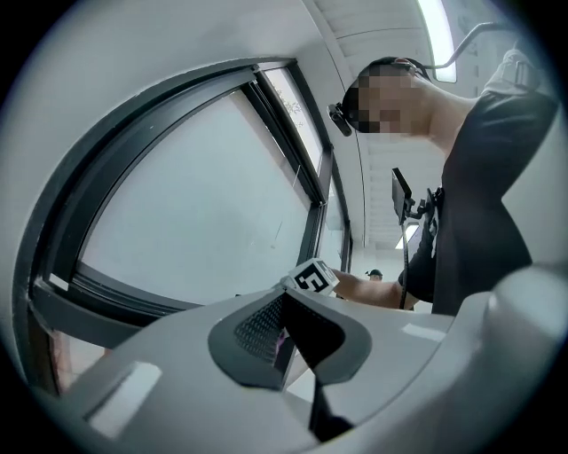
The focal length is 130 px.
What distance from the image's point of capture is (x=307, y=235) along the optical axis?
0.838 m

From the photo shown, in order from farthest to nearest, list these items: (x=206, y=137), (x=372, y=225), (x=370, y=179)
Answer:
(x=372, y=225), (x=370, y=179), (x=206, y=137)

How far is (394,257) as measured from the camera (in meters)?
2.653

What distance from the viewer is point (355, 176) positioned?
1.580 metres

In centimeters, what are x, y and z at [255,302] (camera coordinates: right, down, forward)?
(-2.0, 5.1, 8.1)

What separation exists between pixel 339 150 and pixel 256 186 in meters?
1.340

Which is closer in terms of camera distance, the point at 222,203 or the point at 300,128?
the point at 222,203

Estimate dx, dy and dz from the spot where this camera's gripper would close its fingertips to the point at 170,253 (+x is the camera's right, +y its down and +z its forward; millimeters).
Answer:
(-272, 10, 144)

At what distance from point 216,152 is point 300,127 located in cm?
86.0

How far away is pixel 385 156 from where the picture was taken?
1234mm

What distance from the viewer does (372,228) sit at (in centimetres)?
251.1

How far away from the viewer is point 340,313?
0.213ft

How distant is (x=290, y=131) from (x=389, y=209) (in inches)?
88.08

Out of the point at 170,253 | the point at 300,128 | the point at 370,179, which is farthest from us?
the point at 370,179

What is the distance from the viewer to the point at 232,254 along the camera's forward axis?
0.415m

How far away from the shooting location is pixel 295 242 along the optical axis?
0.756m

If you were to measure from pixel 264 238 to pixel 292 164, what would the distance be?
17.28 inches

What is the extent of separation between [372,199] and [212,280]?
89.64 inches

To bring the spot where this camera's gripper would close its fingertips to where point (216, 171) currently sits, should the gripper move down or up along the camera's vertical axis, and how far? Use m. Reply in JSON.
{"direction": "up", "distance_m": 0.218}

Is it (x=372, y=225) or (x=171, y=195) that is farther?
(x=372, y=225)

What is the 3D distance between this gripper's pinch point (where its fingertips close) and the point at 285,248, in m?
0.567

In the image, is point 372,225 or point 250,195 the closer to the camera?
point 250,195

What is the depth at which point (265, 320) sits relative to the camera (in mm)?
78

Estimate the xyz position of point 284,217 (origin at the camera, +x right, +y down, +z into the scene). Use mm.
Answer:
(-1, -43, 666)

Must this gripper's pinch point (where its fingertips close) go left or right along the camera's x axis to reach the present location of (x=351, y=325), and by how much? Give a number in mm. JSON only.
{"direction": "right", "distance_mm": 25}

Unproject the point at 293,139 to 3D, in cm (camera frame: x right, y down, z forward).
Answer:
(4.1, -40.7, 56.4)

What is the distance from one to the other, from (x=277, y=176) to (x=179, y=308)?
616 millimetres
